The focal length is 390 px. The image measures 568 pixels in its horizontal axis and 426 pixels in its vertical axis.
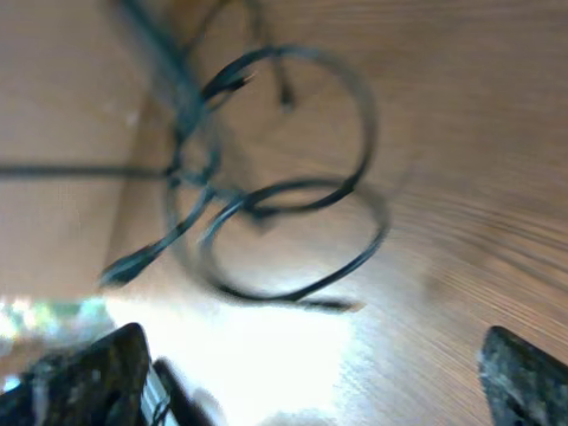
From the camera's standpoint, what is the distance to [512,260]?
23.0 cm

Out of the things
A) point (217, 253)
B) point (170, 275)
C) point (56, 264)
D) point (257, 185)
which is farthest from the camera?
point (56, 264)

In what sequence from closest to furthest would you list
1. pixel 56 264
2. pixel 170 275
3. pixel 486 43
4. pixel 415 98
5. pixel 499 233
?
pixel 499 233
pixel 486 43
pixel 415 98
pixel 170 275
pixel 56 264

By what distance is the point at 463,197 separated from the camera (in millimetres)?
261

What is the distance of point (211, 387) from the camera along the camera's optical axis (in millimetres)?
477

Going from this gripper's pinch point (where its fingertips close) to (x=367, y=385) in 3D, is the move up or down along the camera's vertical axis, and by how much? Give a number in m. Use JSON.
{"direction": "down", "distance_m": 0.103}

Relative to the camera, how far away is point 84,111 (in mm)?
766

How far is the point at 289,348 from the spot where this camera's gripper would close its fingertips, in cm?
30.0

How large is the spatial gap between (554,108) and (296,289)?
0.262m

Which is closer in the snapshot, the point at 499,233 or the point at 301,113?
the point at 499,233

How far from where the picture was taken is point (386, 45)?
1.096 ft

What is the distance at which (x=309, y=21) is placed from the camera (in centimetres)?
42.5

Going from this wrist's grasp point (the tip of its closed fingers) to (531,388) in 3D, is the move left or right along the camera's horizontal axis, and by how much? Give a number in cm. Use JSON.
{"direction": "right", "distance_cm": 4.0}

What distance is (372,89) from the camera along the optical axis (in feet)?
1.115

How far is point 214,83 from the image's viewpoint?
0.581 meters

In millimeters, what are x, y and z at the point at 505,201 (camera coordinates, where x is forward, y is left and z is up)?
(238, -144, 7)

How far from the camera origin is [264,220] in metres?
0.438

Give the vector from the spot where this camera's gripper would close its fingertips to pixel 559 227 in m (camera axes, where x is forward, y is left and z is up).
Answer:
(0.118, -0.154, 0.026)

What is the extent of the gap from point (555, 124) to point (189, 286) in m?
0.474

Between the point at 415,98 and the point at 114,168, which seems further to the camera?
the point at 114,168

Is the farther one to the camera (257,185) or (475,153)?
(257,185)

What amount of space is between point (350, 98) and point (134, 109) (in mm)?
596

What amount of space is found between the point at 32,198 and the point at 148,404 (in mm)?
467

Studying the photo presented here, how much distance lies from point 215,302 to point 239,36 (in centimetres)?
36.6

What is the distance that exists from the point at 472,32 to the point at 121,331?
299 mm

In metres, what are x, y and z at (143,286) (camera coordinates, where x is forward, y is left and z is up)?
(0.683, 0.240, -0.128)

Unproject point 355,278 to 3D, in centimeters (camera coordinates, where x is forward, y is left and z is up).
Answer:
(32.6, -6.2, -5.6)
